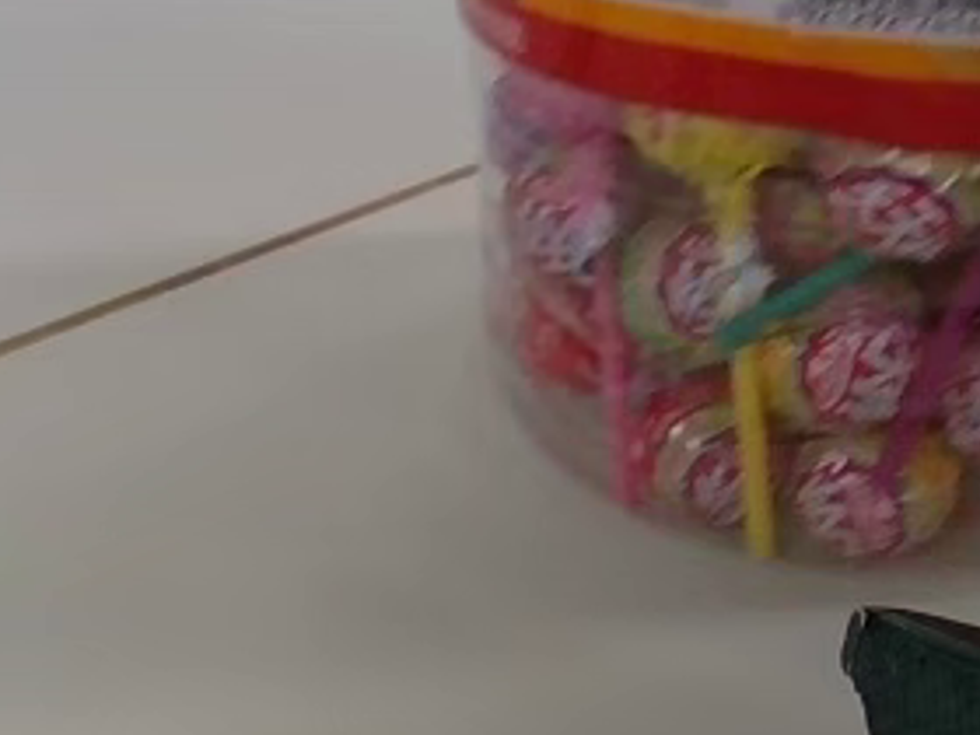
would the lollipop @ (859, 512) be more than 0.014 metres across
yes
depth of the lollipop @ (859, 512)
approximately 21.5 centimetres
